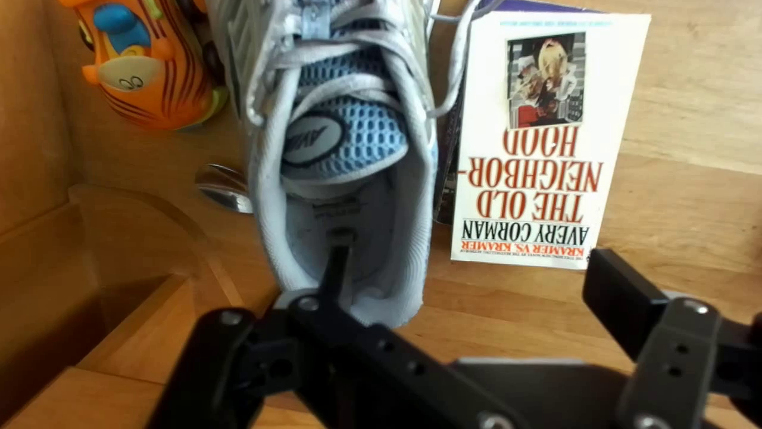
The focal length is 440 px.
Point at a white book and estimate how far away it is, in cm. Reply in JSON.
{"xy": [547, 161], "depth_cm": 30.0}
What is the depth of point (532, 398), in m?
0.085
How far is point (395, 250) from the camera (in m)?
0.193
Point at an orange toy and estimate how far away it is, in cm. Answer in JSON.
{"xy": [143, 71], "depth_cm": 29.8}
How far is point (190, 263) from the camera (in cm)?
41.7
